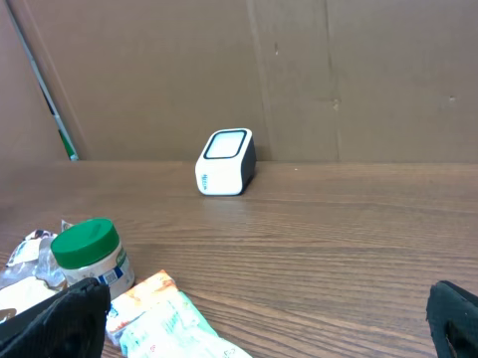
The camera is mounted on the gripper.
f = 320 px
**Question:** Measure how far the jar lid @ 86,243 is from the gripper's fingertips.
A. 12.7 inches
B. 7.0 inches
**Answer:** A

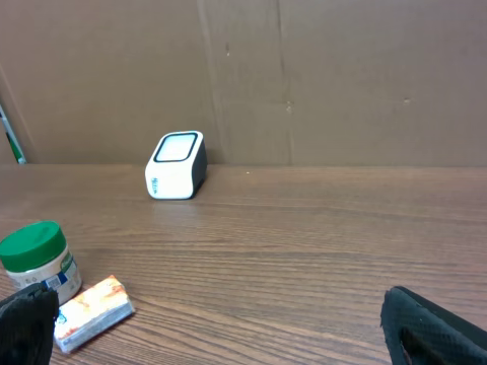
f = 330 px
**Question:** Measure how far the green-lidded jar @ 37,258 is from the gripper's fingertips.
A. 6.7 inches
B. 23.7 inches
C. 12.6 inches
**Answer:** C

